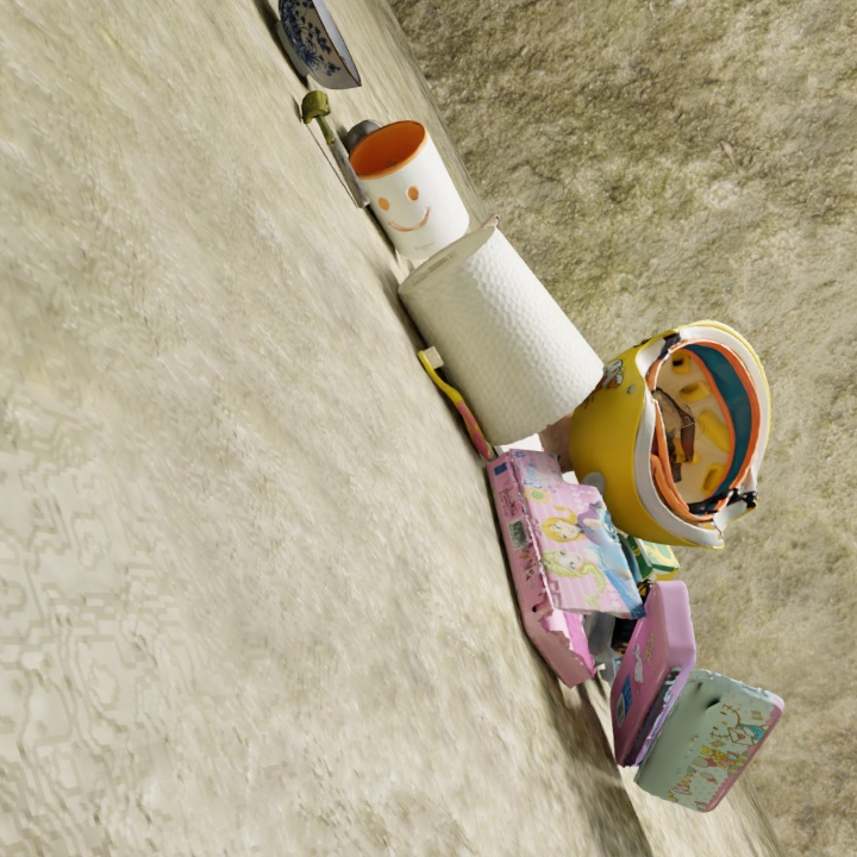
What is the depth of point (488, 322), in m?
0.920
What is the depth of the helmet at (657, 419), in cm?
108.9
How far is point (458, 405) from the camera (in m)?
0.947
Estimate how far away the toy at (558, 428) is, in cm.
113.0
